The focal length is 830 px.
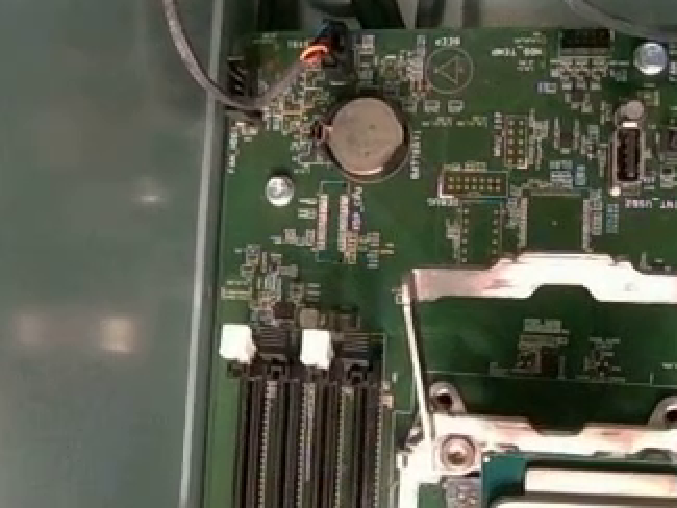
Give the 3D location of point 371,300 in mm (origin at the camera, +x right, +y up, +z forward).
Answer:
(9, -12, 210)

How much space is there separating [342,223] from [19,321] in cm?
9.0

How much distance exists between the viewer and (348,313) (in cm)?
21.1

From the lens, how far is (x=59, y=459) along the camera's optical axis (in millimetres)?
159

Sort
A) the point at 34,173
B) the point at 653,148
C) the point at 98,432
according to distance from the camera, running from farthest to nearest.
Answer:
the point at 653,148, the point at 98,432, the point at 34,173

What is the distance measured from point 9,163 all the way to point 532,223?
0.120 metres

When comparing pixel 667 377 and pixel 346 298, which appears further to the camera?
pixel 346 298

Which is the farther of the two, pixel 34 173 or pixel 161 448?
pixel 161 448

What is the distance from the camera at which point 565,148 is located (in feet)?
0.660

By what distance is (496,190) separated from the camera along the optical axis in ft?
0.670

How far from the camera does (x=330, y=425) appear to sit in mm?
207

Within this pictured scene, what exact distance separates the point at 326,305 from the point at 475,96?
65mm

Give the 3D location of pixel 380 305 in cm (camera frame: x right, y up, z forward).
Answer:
(1.1, -1.3, 21.0)

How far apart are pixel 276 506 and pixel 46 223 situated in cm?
9.7

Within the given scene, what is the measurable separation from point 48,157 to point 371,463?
10.6 cm

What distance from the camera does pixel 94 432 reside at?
17.2cm

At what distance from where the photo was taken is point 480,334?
203 mm

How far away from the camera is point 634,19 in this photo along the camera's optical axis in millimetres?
214

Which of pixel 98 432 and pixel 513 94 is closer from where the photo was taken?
pixel 98 432

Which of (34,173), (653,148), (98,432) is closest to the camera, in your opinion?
(34,173)

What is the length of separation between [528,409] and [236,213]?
9.0 cm

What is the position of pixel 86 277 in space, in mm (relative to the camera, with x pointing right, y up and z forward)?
(-50, -5, 166)

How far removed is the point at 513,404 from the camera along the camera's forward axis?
20.0 cm
